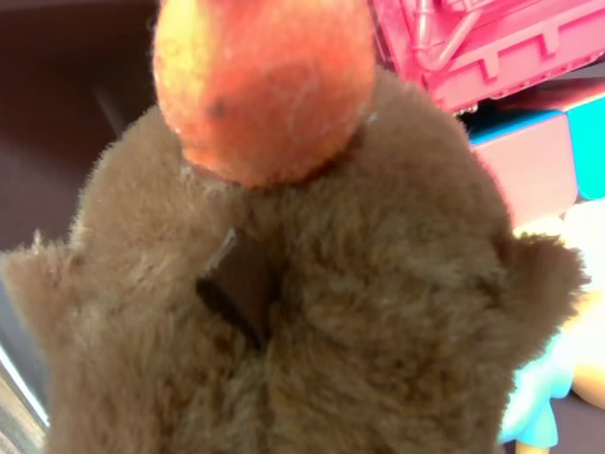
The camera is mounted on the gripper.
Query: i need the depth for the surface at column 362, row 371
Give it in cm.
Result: 5.1 cm
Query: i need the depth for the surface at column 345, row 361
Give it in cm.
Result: 5.2 cm
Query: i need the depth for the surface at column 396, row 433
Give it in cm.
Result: 5.0 cm
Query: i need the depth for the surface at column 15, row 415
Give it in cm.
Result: 19.2 cm
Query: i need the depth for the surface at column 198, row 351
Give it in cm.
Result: 5.0 cm
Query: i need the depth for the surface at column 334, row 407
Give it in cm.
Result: 5.1 cm
